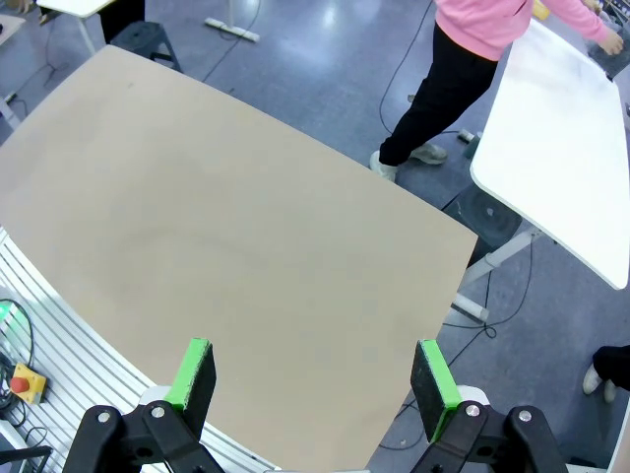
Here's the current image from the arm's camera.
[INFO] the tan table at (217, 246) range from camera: 0.7 m
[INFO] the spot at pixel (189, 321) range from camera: 0.6 m
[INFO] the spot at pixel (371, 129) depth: 1.9 m
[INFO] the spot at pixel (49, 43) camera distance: 2.1 m
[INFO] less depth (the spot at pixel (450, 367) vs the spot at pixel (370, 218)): the spot at pixel (370, 218)
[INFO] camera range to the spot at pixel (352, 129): 1.9 m
